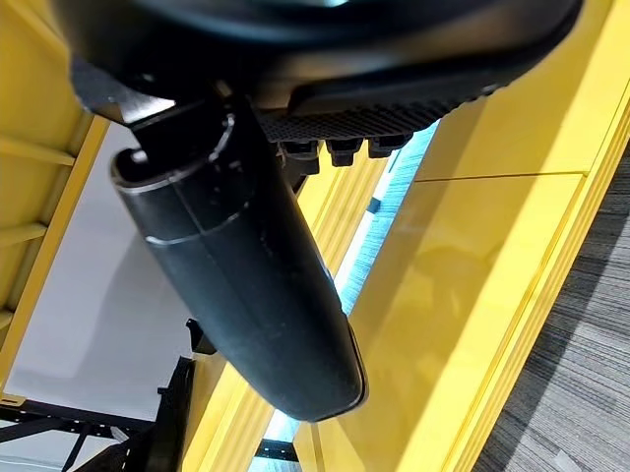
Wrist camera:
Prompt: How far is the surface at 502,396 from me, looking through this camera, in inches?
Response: 17

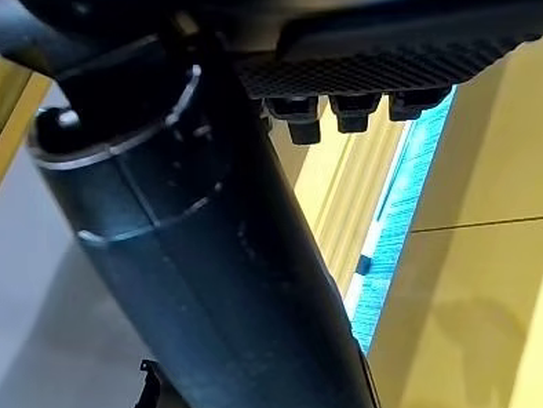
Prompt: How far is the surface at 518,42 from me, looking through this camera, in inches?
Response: 2

